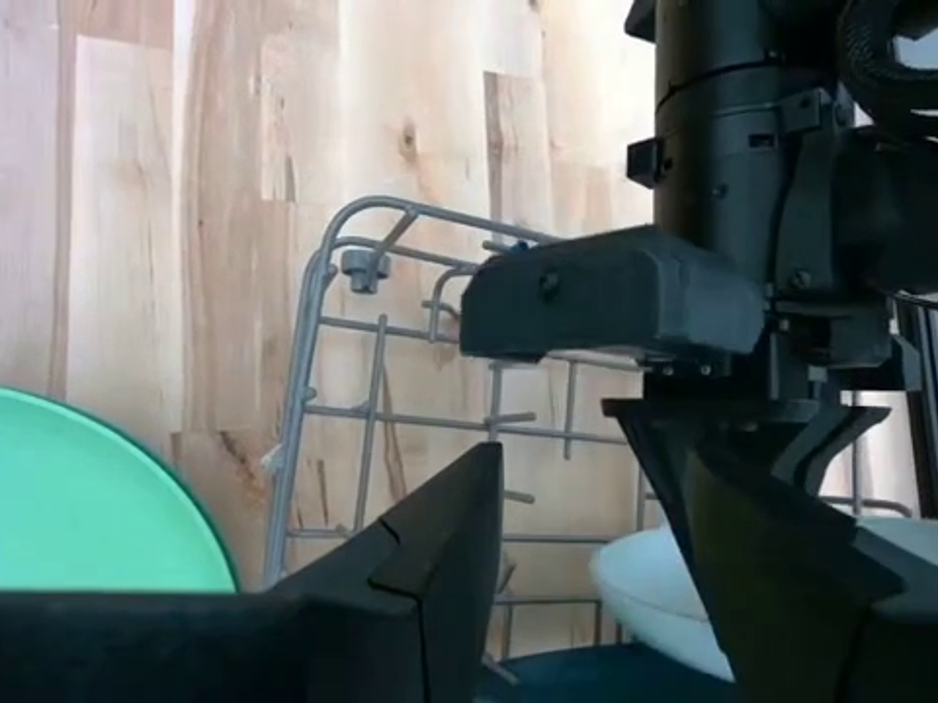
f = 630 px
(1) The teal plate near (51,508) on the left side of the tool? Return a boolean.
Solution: True
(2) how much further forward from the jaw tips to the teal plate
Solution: 14.3 cm.
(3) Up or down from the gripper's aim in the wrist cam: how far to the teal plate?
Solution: 10.8 cm down.
